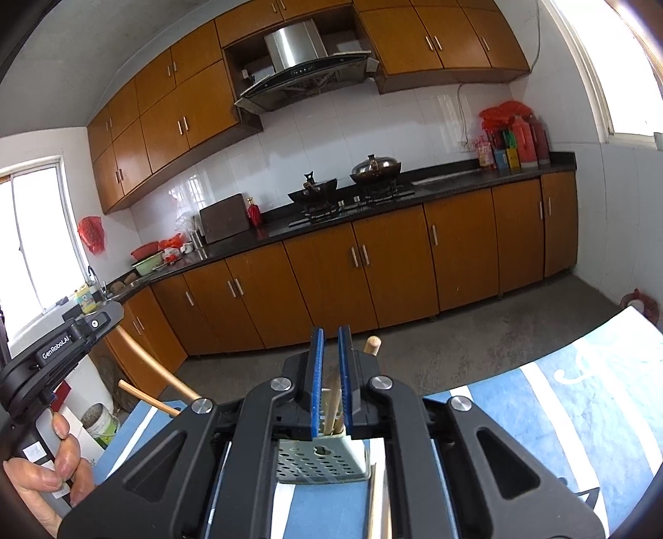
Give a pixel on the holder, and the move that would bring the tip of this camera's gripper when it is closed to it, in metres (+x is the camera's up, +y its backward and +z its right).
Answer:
(321,462), offset (-0.179, -0.096, -0.012)

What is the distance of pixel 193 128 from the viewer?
131.7 centimetres

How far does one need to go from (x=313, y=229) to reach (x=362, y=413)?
4.123 ft

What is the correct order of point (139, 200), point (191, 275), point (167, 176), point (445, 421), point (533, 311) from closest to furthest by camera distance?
point (445, 421) < point (533, 311) < point (191, 275) < point (167, 176) < point (139, 200)

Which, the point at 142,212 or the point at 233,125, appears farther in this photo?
the point at 142,212

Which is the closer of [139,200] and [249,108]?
[249,108]

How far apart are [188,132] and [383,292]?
5.300 feet

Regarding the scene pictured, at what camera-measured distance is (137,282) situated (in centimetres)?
161.9

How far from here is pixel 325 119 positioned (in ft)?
5.188

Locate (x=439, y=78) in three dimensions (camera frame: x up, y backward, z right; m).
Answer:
(1.265, -1.240, 0.720)

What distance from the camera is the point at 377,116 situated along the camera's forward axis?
5.048 feet

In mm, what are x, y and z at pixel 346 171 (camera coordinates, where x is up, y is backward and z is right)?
(688, -1704, 106)

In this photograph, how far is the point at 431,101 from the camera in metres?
1.444

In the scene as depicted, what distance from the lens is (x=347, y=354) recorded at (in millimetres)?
95

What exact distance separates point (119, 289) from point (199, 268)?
103.9 cm

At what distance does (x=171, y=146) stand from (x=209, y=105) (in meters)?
0.396

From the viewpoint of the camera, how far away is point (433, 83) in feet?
4.394

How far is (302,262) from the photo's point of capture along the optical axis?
4.485 feet
